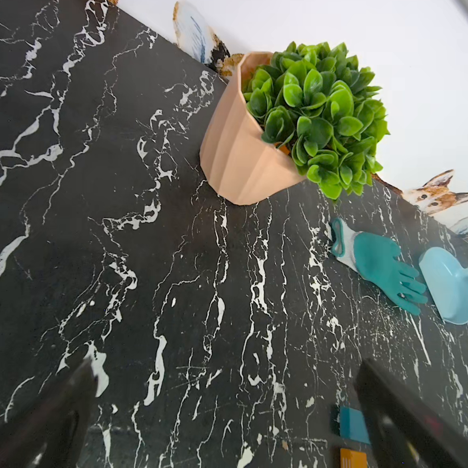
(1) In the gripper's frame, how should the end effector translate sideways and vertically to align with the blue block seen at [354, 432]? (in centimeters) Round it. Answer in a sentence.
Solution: The in-plane displacement from the gripper axis to the blue block seen at [354, 432] amounts to 14 cm to the right and 25 cm down.
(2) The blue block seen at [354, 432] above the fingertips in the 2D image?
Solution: No.
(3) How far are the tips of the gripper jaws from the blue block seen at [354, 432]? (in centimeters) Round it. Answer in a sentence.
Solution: The distance from the fingertips to the blue block seen at [354, 432] is 31 cm.
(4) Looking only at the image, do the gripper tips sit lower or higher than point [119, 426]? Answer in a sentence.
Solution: In the image, the gripper tips appear higher than point [119, 426].
